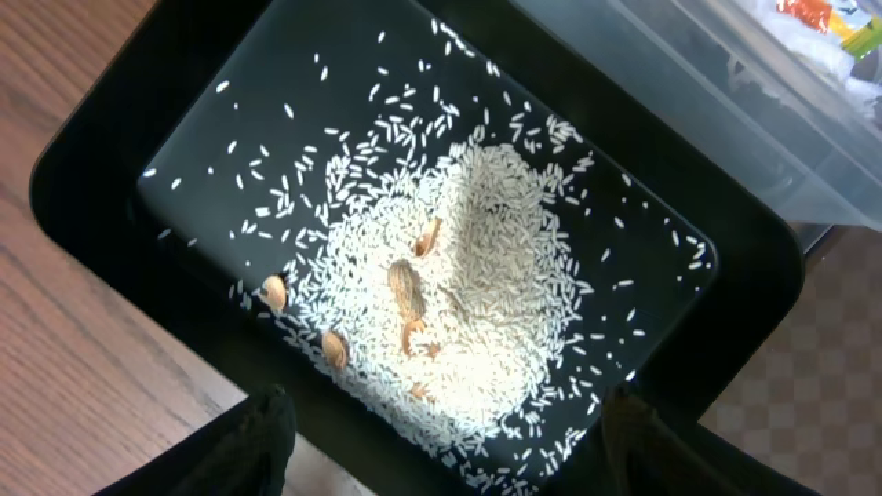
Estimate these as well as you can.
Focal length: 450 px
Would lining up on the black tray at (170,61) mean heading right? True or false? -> false
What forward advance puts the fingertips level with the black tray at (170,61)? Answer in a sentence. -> The forward distance from the fingertips along the approach axis to the black tray at (170,61) is 13.4 centimeters.
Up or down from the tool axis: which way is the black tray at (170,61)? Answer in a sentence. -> In the gripper's own frame, the vertical direction toward the black tray at (170,61) is up.
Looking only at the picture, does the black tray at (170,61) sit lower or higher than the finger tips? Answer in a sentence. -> In the picture, the black tray at (170,61) appears higher than the finger tips.
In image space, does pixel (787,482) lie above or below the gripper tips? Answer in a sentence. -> Pixel (787,482) appears below the gripper tips in the photo.
